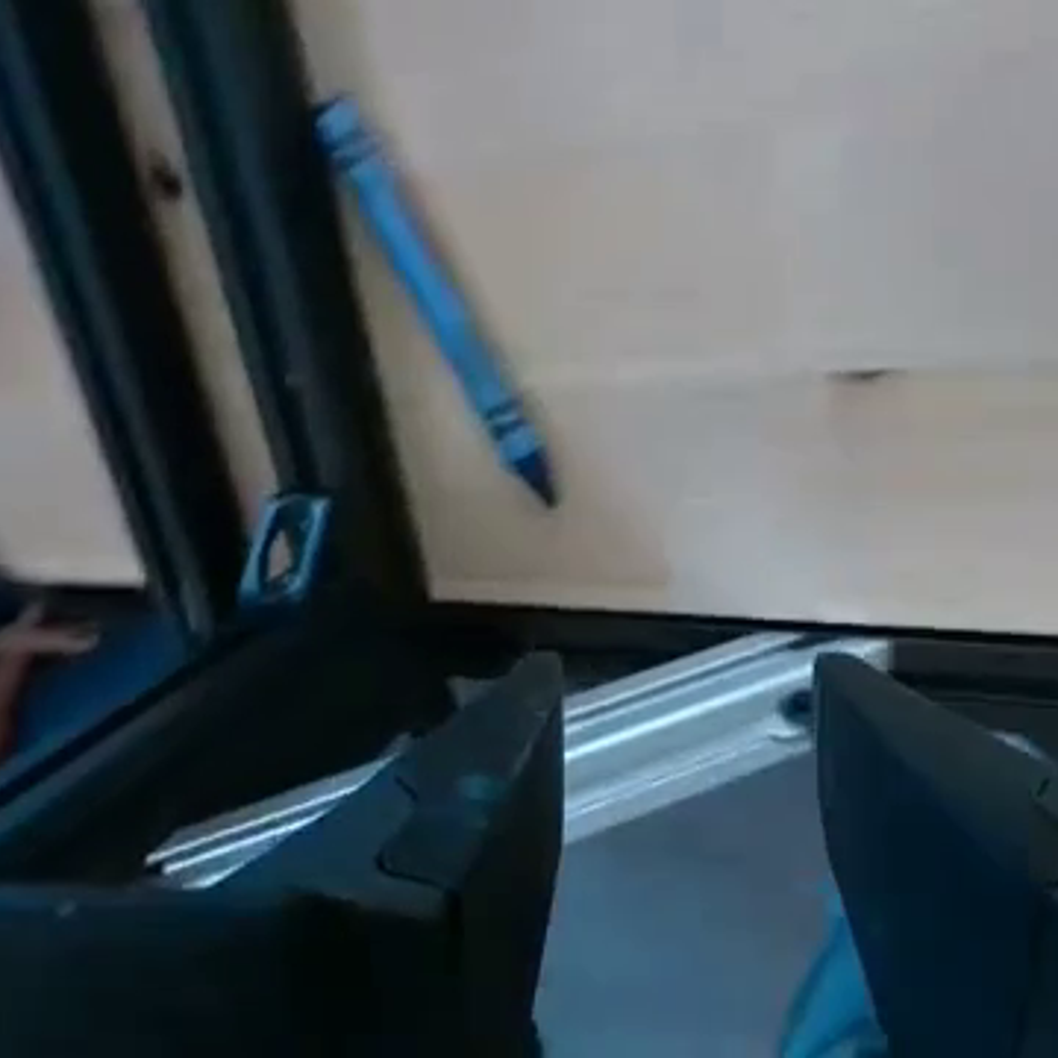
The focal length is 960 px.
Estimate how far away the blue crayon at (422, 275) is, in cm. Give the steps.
True size ≈ 9.3 cm
Opposite edges: (328, 105), (551, 506)
Size in the image = √((551 − 328)² + (506 − 105)²) = 459 px
Distance = focal length × true size ÷ size in the image = 960 × 9.3 ÷ 459 = 19.5 cm
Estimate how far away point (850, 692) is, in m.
0.092
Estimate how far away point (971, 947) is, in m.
0.069
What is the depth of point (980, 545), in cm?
17.6
